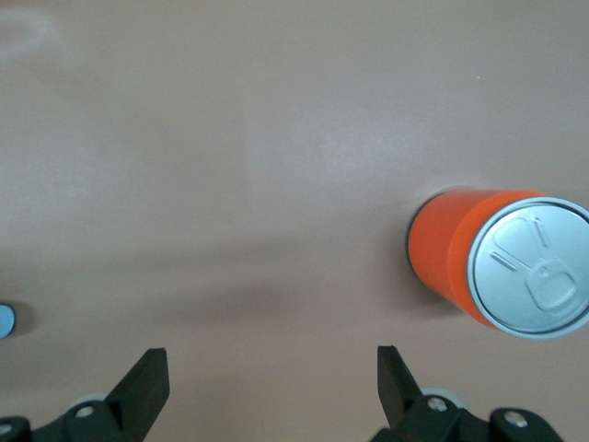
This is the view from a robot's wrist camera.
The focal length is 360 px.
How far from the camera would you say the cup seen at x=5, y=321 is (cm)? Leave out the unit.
60.0
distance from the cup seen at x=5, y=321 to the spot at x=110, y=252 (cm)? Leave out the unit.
20.9
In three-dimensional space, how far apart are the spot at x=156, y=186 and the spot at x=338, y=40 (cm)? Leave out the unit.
38.7
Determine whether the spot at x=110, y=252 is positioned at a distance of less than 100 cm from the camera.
Yes
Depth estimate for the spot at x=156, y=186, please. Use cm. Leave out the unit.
60.4
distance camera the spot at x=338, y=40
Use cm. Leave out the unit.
57.8
